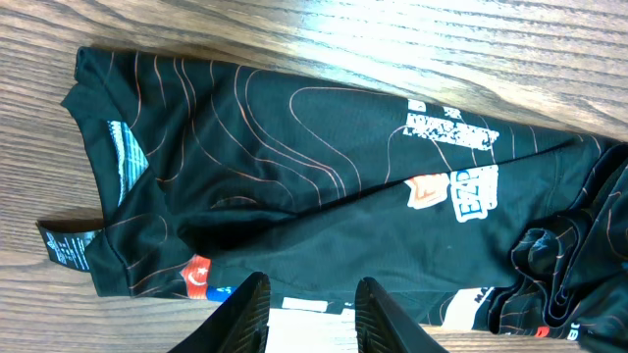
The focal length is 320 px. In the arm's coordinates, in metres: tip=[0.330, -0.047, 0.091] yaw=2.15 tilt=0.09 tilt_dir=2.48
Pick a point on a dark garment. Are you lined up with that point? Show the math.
Dark garment: at (258, 163)
Going straight down, the gripper lands at: (300, 173)
Error right in the image: about -0.022 m
Error up in the image: about 0.007 m
Image right, in the arm's axes = (cos(yaw), sin(yaw)) = (cos(2.15), sin(2.15)) = (-0.547, 0.837)
Image up, in the arm's axes = (-sin(yaw), cos(yaw)) = (-0.837, -0.547)
Move = error right * image right + error up * image up = -0.022 * (-0.547, 0.837) + 0.007 * (-0.837, -0.547) = (0.006, -0.022) m
Goal = tip + move = (0.330, -0.047) + (0.006, -0.022) = (0.336, -0.069) m
Distance to move = sqrt(0.006^2 + (-0.022)^2) = 0.023 m
Lined up (within 0.02 m)? 0.023 >= 0.02, so no
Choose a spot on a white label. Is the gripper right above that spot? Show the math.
White label: at (474, 181)
Going straight down, the gripper lands at: (300, 173)
Error right in the image: about 0.098 m
Error up in the image: about -0.006 m
Image right, in the arm's axes = (cos(yaw), sin(yaw)) = (cos(2.15), sin(2.15)) = (-0.547, 0.837)
Image up, in the arm's axes = (-sin(yaw), cos(yaw)) = (-0.837, -0.547)
Move = error right * image right + error up * image up = 0.098 * (-0.547, 0.837) + (-0.006) * (-0.837, -0.547) = (-0.049, 0.085) m
Goal = tip + move = (0.330, -0.047) + (-0.049, 0.085) = (0.281, 0.038) m
Distance to move = sqrt((-0.049)^2 + 0.085^2) = 0.098 m
Lined up (within 0.02 m)? 0.098 >= 0.02, so no
